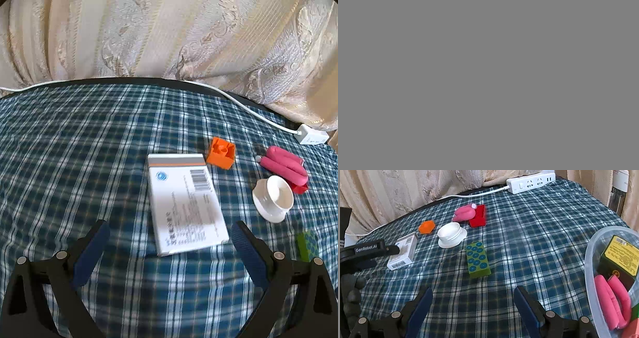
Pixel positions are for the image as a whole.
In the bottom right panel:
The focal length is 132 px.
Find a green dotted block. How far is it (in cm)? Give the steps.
Pixel: (478, 259)
Edges: (467, 261), (487, 257)
Apparent size = √((487 − 467)² + (261 − 257)²) = 20 px
Physical size ≈ 2.9 cm
Distance from the camera = focal length × physical size / apparent size = 132 × 2.9 / 20 = 19.1 cm
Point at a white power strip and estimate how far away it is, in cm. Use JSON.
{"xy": [530, 183], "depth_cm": 33.4}
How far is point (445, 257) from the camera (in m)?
0.24
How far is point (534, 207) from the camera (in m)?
0.27
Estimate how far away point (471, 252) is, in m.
0.20
